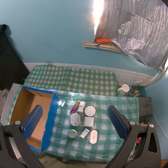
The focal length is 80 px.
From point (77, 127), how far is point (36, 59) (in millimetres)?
1030

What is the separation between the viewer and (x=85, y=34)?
607mm

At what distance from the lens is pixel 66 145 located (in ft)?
1.017

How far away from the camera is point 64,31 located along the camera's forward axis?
1.949ft

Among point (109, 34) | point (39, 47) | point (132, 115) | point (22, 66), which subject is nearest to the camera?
point (132, 115)

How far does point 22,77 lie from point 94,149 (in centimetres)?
140.7

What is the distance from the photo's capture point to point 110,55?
0.767 metres

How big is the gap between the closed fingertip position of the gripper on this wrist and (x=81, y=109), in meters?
0.277

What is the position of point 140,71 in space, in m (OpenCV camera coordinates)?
(0.760, -0.166, 0.865)

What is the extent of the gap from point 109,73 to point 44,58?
85.1 centimetres

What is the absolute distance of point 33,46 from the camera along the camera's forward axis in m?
0.750

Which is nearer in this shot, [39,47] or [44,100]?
[44,100]

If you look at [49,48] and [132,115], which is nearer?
[132,115]

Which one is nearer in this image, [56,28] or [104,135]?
[104,135]

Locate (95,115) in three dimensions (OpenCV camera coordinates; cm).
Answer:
(6.3, 16.6, 40.4)

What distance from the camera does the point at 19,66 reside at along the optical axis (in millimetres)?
954

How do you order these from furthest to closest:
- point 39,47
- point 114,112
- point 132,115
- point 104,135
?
point 39,47, point 132,115, point 104,135, point 114,112

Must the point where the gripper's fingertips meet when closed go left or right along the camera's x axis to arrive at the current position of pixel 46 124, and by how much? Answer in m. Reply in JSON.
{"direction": "left", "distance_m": 0.138}

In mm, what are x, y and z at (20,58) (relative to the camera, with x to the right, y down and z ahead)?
(-992, -418, 923)

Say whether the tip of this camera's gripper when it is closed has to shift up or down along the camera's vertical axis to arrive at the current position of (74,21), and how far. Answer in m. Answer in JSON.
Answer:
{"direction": "up", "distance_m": 0.553}

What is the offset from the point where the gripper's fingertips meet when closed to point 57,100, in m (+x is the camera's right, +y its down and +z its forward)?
(-0.127, 0.051, 0.264)

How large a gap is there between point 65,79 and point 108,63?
1.759ft

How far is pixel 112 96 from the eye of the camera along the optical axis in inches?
17.96

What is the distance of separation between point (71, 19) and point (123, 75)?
927mm

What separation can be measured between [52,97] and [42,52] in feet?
2.497

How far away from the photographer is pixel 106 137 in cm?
33.7

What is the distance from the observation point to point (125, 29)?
1.720 feet
